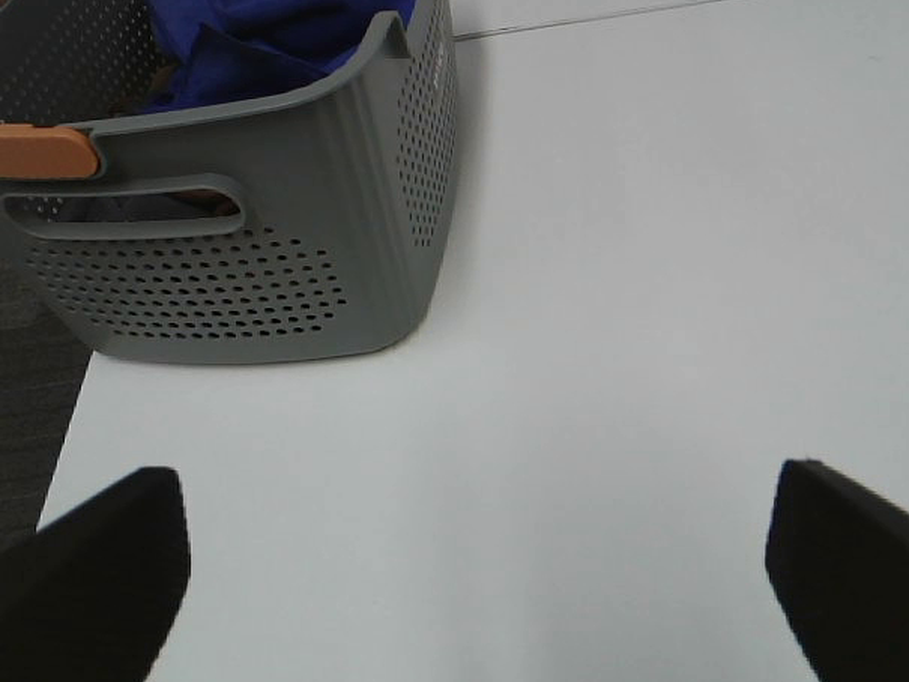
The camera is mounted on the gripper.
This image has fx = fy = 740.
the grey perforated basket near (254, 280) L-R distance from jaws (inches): 5 left
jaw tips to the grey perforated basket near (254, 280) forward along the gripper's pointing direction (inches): 11
